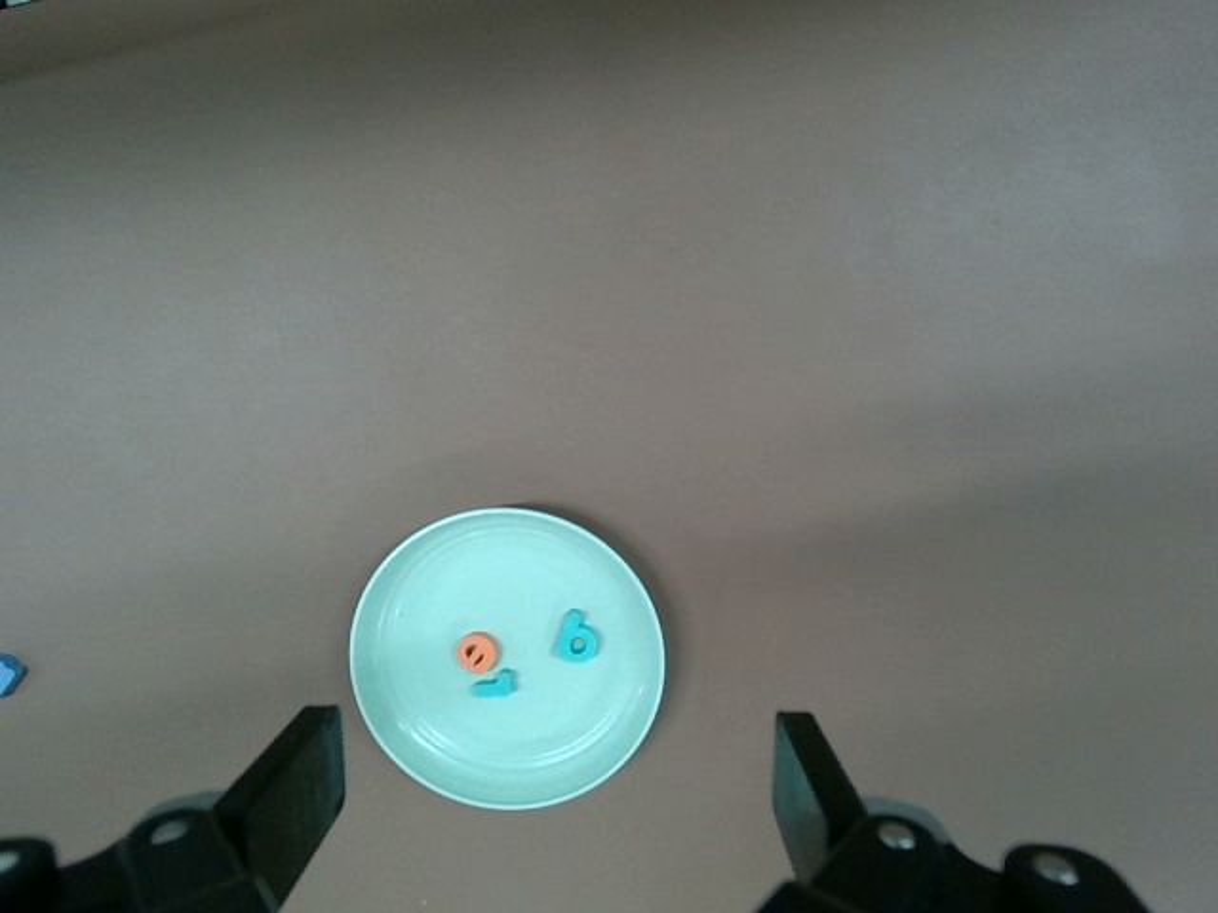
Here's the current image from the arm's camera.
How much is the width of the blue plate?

Approximately 19.8 cm.

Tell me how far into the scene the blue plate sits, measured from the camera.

Approximately 49.1 cm.

